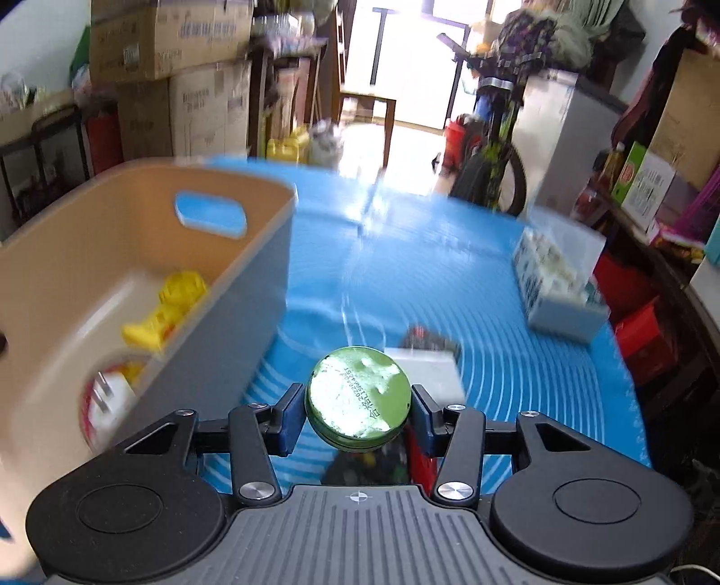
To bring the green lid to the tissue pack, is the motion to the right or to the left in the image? right
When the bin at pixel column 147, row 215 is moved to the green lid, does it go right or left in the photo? right
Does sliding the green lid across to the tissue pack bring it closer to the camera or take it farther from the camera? farther
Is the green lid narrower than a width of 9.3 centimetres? yes
